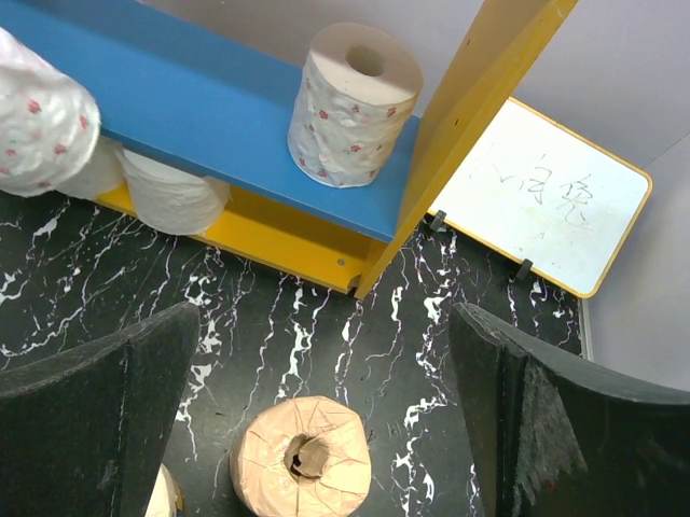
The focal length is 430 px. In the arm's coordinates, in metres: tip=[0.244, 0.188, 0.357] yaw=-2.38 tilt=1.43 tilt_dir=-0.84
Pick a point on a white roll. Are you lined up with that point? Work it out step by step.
White roll: pixel (362, 81)
Spot straight below the gripper: (267, 426)
Offset right in the picture ≈ 0.047 m
Offset up in the picture ≈ 0.251 m
Picture right, in the arm's axes = (cos(yaw), sin(yaw)) = (cos(-2.38), sin(-2.38)) = (-0.724, -0.690)
Picture up, in the arm's axes = (-sin(yaw), cos(yaw)) = (0.690, -0.724)
Move = offset right × picture right + offset up × picture up = 0.047 × (-0.724, -0.690) + 0.251 × (0.690, -0.724) = (0.139, -0.214) m
Goal = tip + move = (0.244, 0.188) + (0.139, -0.214) = (0.383, -0.026) m
Distance to move = √(0.139² + (-0.214)²) = 0.255 m
Lined up (within 0.02 m)? 0.255 ≥ 0.02, so no
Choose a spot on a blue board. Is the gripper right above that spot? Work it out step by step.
Blue board: pixel (197, 101)
Spot straight below the gripper: (267, 426)
Offset right in the picture ≈ -0.102 m
Offset up in the picture ≈ 0.318 m
Picture right, in the arm's axes = (cos(yaw), sin(yaw)) = (cos(-2.38), sin(-2.38)) = (-0.724, -0.690)
Picture up, in the arm's axes = (-sin(yaw), cos(yaw)) = (0.690, -0.724)
Move = offset right × picture right + offset up × picture up = -0.102 × (-0.724, -0.690) + 0.318 × (0.690, -0.724) = (0.293, -0.160) m
Goal = tip + move = (0.244, 0.188) + (0.293, -0.160) = (0.537, 0.028) m
Distance to move = √(0.293² + (-0.160)²) = 0.334 m
Lined up (within 0.02 m)? 0.334 ≥ 0.02, so no
